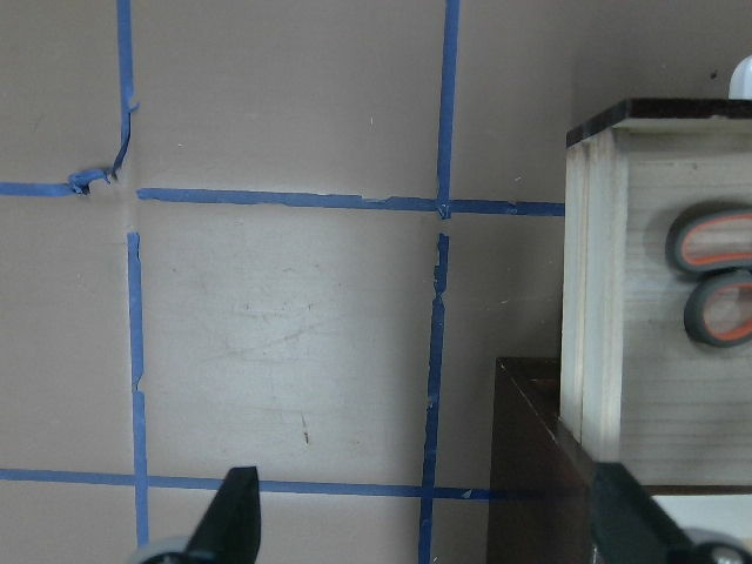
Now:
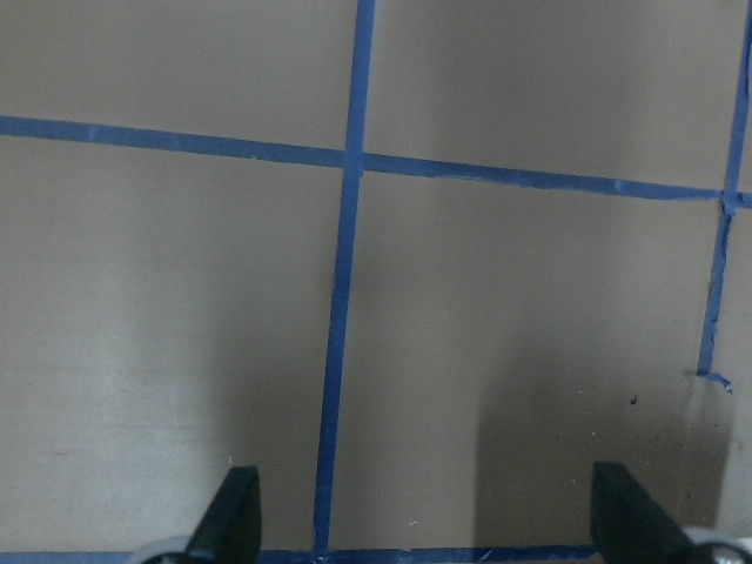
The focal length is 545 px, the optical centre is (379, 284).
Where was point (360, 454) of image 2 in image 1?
[472, 119]
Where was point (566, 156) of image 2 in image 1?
out of view
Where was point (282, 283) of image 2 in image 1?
out of view
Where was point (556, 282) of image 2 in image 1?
out of view
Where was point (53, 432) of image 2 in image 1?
[243, 99]
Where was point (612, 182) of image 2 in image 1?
out of view
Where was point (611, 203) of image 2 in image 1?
out of view
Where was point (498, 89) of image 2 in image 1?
out of view
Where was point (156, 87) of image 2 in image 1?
out of view
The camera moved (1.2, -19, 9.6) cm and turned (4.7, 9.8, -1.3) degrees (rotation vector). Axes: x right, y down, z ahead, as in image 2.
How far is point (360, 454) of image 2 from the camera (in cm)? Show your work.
In image 1: (472, 119)
Lens distortion: small
With the camera's turn undone = (472, 119) rotated by (-4.7, -9.8, 1.3) degrees = (380, 170)
Shift in y = 170 - 454 = -284 px
Pixels from centre = 170 - 284 = -114 px
Depth = (focal length · move down - pixels from centre · move ahead) / shift = (545 · (-19) - (-114) · 9.6) / (-284) = (-10355 - (-1094.4)) / (-284) = -9260.6 / (-284) = 32.6 cm
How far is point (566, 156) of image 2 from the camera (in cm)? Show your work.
In image 1: out of view, so can't triangulate
Estimated depth ≈ 33.3 cm
